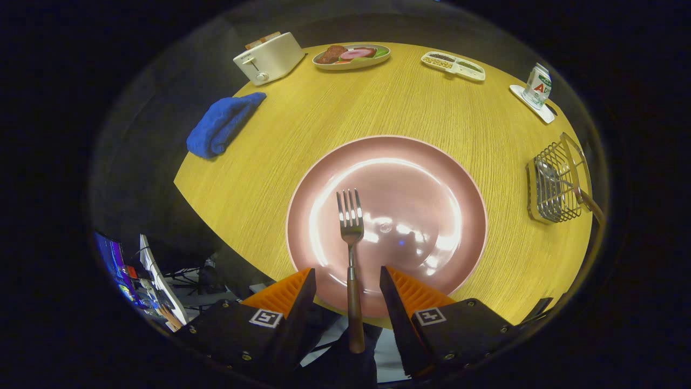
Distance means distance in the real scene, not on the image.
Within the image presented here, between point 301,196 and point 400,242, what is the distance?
0.12 m

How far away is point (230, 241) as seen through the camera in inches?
8.35

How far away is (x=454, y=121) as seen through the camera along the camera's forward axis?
207mm

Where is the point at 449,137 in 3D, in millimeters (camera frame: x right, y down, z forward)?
(139, -96, 201)

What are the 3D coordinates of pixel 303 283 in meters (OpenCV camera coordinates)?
(-0.035, 0.075, 0.112)

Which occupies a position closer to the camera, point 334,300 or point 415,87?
point 334,300

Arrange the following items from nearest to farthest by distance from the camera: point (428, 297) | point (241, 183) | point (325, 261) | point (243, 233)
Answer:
point (428, 297) → point (325, 261) → point (243, 233) → point (241, 183)

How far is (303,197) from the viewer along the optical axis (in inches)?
7.69

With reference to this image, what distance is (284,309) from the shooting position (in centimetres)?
7.5

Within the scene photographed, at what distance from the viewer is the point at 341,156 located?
0.655 feet

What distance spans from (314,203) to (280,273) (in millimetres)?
110

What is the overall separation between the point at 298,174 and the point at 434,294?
0.22 m

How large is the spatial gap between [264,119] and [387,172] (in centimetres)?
27.6

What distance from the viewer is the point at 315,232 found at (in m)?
0.19

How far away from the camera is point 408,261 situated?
162mm

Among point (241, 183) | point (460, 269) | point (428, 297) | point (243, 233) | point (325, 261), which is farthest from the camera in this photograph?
point (241, 183)

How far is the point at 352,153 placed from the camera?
0.20m

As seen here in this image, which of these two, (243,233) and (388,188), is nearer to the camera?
(388,188)

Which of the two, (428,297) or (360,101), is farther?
(360,101)

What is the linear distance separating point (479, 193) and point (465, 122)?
0.498 ft

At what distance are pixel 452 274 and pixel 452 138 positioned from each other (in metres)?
0.20

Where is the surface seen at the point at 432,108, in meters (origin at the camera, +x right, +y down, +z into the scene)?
(0.133, -0.164, 0.223)

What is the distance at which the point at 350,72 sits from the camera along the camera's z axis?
0.985ft
